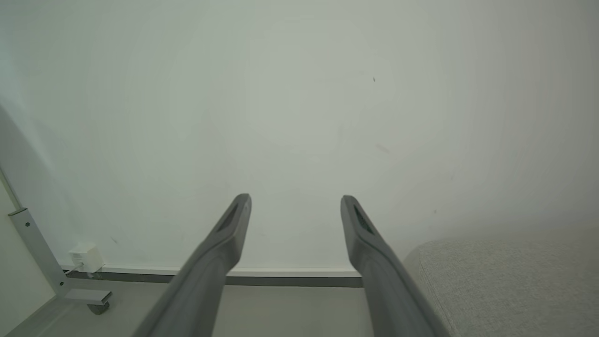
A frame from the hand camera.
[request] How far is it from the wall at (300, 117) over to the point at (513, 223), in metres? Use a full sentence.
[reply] The 3D distance between the wall at (300, 117) and the point at (513, 223) comes to 0.599 m.
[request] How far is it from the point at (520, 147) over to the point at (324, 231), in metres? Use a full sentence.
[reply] The 3D distance between the point at (520, 147) and the point at (324, 231) comes to 0.500 m.
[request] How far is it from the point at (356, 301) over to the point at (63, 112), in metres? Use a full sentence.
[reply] The 3D distance between the point at (356, 301) and the point at (63, 112) comes to 0.996 m.
